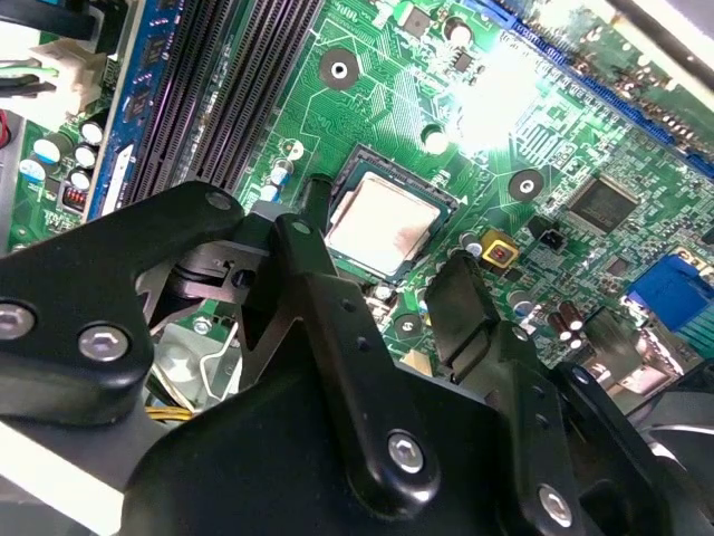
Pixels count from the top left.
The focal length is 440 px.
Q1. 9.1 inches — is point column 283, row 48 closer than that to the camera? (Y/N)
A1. Y.

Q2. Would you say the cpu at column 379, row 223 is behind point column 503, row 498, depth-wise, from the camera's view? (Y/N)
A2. Y.

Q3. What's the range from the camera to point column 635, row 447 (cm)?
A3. Approx. 10.2 centimeters.

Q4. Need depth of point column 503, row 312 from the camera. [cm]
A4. Approx. 18.7 centimeters.

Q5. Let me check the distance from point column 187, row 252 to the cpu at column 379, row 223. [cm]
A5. Approx. 7.6 centimeters.

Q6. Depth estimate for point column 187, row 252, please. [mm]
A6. Approx. 97 millimeters.

